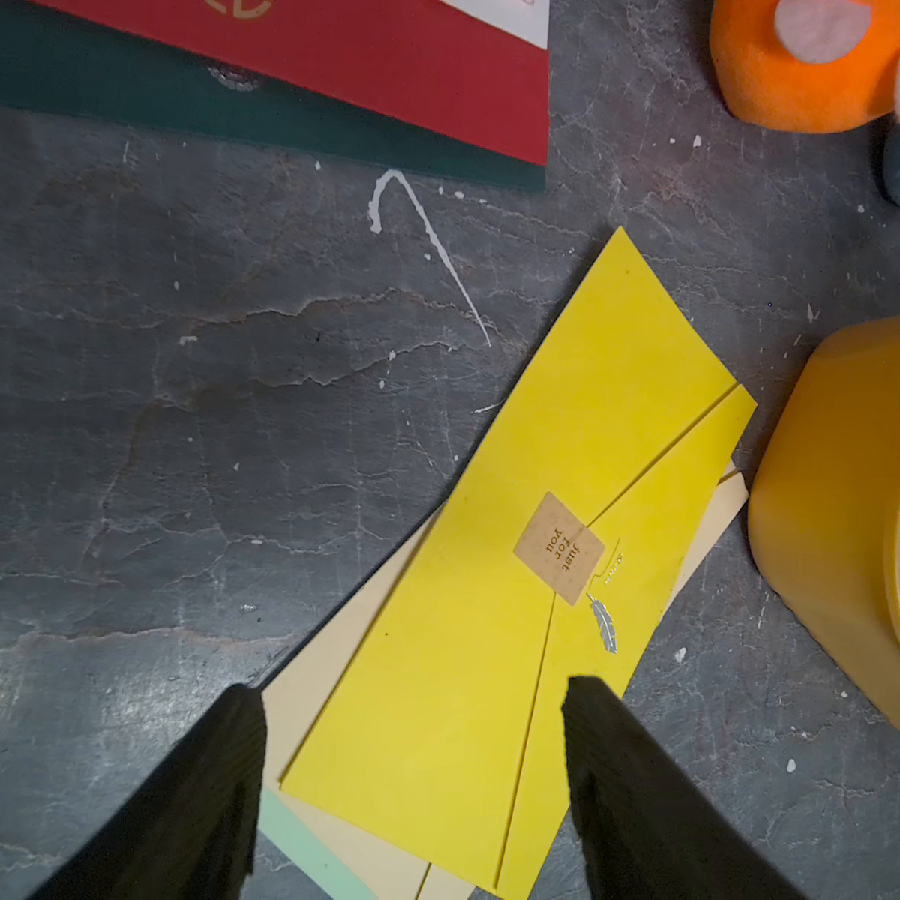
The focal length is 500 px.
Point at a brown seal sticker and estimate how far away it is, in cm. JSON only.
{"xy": [558, 545], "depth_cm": 19.8}
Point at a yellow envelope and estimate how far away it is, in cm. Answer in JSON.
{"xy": [433, 751], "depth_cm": 17.7}
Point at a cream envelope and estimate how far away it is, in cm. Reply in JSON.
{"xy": [348, 860], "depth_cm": 16.6}
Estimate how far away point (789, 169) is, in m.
0.256
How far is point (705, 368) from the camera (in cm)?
23.0
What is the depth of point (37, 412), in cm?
13.1
